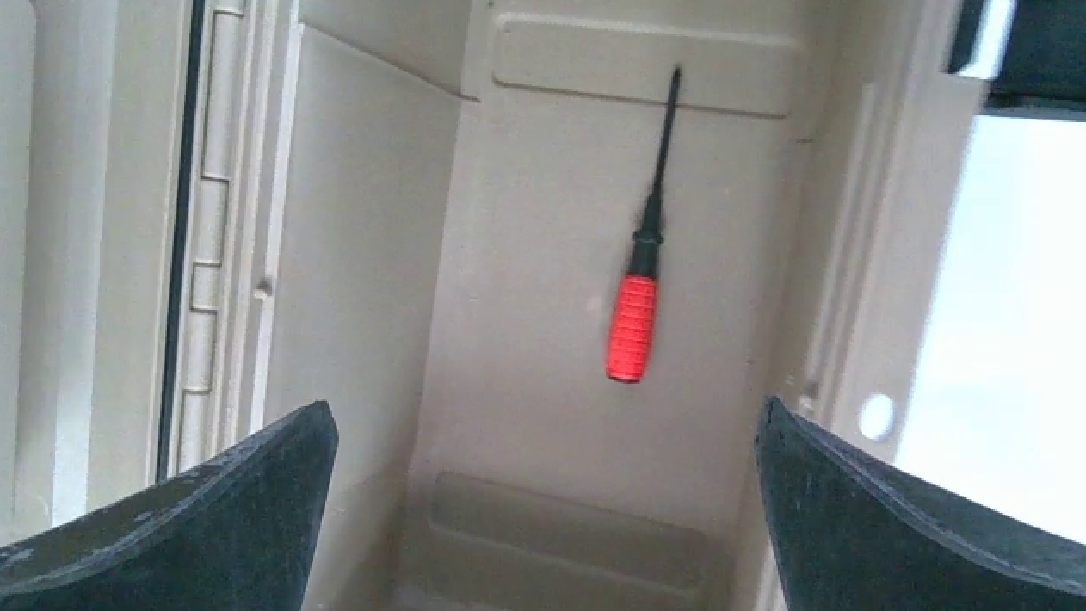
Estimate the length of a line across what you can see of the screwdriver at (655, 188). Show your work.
Actual size: about 16.7 cm
Edges: (623, 382), (675, 70)
Size in the image = sqrt((675 - 623)^2 + (382 - 70)^2) = 316 px
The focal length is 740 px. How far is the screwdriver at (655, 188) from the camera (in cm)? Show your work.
Distance from the camera = focal length * actual size / size in the image = 740 * 16.7 / 316 = 39.1 cm
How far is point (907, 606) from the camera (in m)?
0.086
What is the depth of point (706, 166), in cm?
39.2
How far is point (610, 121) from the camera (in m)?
0.402
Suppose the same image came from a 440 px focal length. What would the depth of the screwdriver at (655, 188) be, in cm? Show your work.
Distance from the camera = focal length * actual size / size in the image = 440 * 16.7 / 316 = 23.3 cm
